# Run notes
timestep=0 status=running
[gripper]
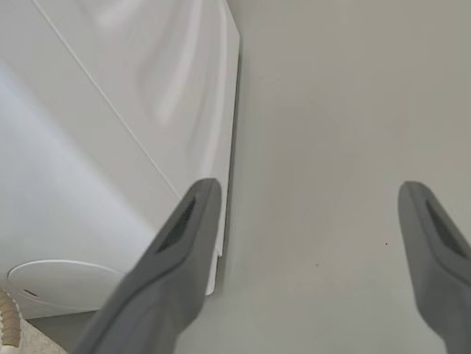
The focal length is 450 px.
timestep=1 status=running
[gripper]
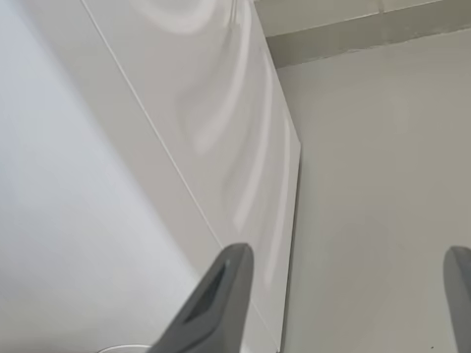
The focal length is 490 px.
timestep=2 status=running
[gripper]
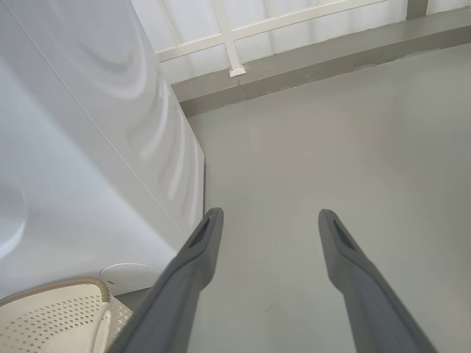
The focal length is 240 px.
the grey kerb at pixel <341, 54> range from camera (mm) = 865
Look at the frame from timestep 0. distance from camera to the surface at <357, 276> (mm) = 390
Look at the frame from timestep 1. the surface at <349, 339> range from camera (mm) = 481
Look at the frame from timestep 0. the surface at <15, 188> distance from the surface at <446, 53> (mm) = 470
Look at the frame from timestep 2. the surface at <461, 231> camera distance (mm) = 363
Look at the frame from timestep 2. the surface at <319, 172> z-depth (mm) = 570
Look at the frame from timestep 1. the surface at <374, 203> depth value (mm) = 611
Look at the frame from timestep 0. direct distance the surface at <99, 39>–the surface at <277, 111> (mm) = 289
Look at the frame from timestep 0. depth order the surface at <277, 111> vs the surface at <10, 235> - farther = surface at <277, 111>
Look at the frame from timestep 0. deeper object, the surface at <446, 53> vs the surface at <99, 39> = surface at <446, 53>
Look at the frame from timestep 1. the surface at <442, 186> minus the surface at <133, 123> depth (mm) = 270
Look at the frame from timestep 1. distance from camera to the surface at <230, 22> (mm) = 511
